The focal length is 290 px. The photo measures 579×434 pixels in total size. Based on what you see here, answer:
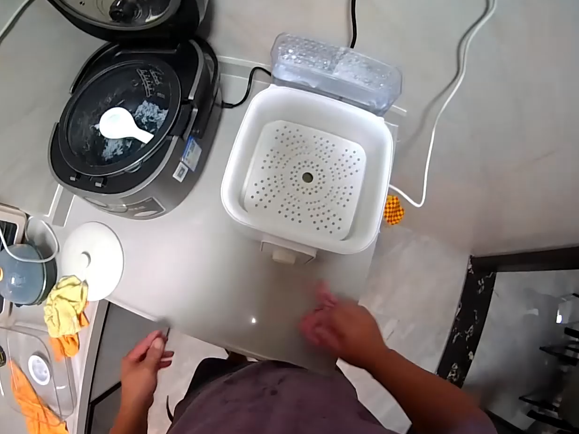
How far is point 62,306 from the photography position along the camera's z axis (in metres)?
0.450

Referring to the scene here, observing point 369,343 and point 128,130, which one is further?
point 128,130

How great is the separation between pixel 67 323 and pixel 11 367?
0.999ft

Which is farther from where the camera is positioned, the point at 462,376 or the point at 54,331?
the point at 462,376

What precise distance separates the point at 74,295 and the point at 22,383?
1.239ft

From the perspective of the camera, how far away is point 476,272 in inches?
55.63

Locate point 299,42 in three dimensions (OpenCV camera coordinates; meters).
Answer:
(0.027, -0.280, 0.404)

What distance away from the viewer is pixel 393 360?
41.6 cm

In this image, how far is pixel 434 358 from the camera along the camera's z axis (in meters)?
1.293

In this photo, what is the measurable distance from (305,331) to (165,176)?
0.355 m

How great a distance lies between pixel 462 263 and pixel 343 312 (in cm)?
130.1

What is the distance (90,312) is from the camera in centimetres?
50.2

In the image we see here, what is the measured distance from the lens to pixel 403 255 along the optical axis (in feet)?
4.548

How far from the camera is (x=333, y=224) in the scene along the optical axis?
494mm

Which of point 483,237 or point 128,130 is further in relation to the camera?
point 483,237

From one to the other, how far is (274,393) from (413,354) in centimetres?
129.6

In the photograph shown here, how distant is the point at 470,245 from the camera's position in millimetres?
1396

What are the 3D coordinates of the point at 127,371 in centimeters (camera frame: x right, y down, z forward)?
(-26.4, 25.8, 37.7)

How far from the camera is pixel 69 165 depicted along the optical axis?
0.367 meters

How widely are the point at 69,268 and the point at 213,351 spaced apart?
0.879 meters

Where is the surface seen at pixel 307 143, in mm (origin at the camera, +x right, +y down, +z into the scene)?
(34, -134, 518)
